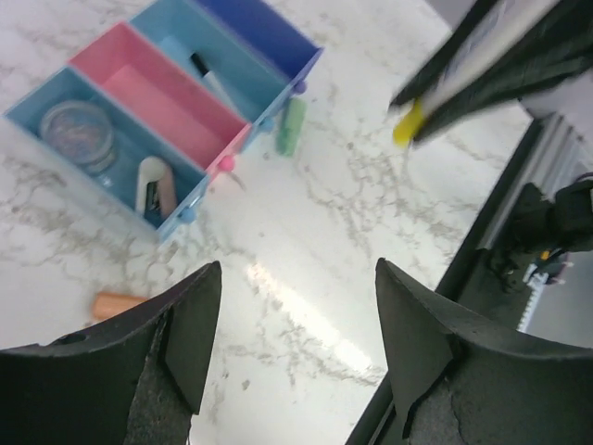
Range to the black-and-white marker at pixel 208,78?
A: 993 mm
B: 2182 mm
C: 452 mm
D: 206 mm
C
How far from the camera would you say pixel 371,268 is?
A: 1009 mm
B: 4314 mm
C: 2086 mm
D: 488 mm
D
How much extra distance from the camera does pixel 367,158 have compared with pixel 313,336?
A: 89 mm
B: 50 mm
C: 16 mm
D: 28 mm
A
